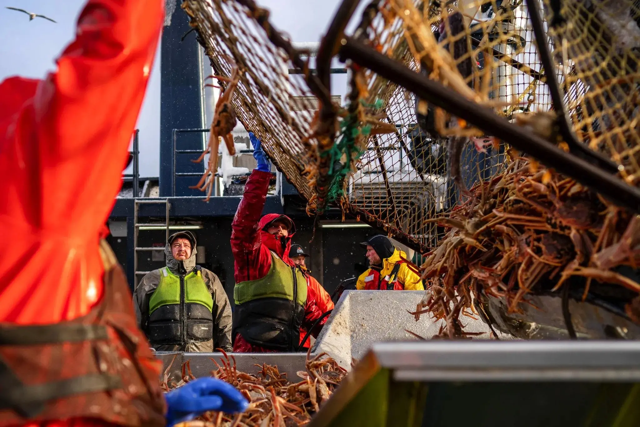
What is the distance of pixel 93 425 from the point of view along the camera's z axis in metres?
0.99

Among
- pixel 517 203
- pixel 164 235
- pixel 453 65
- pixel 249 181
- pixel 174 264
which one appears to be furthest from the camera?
pixel 164 235

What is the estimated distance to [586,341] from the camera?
2.64ft

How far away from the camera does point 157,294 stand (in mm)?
5008

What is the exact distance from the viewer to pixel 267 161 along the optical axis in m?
3.77

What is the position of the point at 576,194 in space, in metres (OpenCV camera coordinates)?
(0.70, -0.05, 1.29)

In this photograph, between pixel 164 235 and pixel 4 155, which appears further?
pixel 164 235

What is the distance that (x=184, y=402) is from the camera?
116 centimetres

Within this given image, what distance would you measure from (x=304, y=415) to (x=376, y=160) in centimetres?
199

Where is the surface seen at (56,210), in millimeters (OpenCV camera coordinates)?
(-584, -7, 1056)

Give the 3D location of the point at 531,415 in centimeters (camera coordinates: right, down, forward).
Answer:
(42, 40, 94)

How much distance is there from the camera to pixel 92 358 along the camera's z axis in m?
0.99

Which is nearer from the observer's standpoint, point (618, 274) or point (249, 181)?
point (618, 274)

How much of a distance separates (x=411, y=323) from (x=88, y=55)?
2728 millimetres

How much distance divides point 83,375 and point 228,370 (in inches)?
57.4

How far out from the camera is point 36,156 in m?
1.05

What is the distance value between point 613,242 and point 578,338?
15.4 inches

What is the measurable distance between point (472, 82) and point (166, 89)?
31.6ft

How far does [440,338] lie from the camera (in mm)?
1900

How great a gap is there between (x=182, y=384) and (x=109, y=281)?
1.52 metres

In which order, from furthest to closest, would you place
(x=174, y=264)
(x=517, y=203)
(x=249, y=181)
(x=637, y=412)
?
1. (x=174, y=264)
2. (x=249, y=181)
3. (x=517, y=203)
4. (x=637, y=412)

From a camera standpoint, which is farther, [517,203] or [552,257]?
[517,203]

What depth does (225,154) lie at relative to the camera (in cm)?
930
